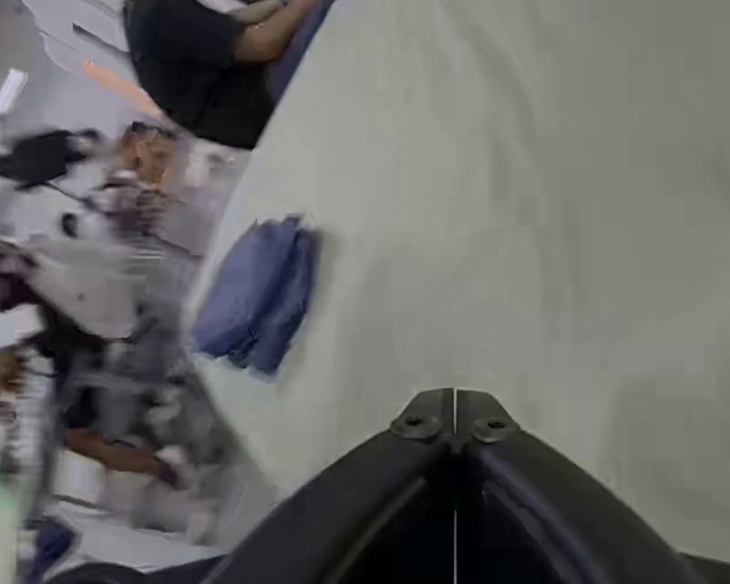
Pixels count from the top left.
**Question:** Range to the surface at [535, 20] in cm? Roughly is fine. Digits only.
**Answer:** 41

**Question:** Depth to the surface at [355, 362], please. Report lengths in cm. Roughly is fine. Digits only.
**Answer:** 45

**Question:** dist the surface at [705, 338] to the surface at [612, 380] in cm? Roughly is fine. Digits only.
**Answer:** 6

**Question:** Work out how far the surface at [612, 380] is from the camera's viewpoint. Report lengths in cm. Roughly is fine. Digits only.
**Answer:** 26

